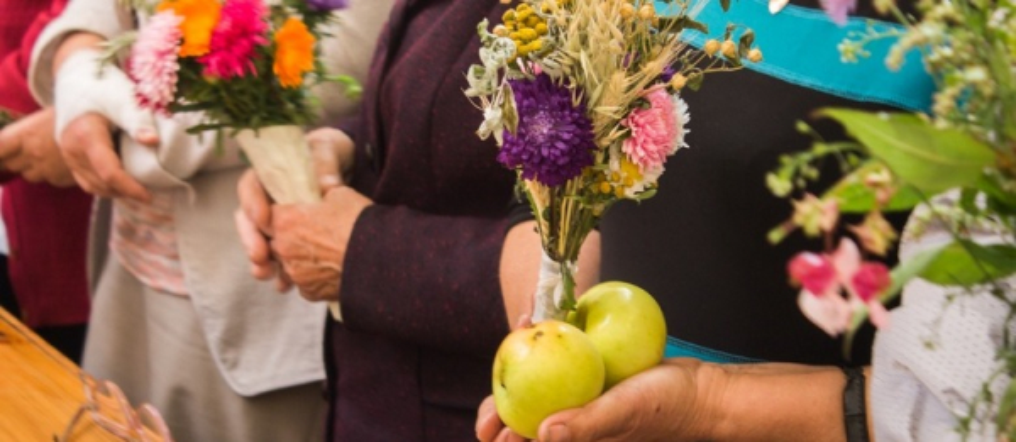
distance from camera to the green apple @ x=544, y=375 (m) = 1.2
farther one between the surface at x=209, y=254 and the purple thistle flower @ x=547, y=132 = surface at x=209, y=254
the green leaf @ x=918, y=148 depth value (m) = 0.9
